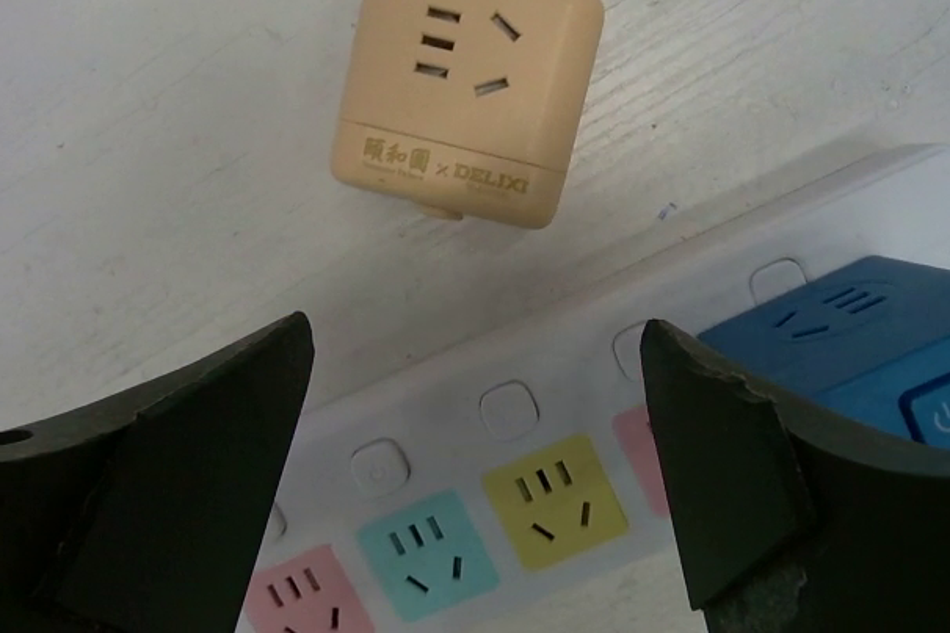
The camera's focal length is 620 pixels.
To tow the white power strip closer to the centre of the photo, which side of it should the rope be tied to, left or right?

Left

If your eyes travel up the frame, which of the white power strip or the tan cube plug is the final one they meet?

The tan cube plug

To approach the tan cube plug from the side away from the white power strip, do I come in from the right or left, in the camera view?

Left

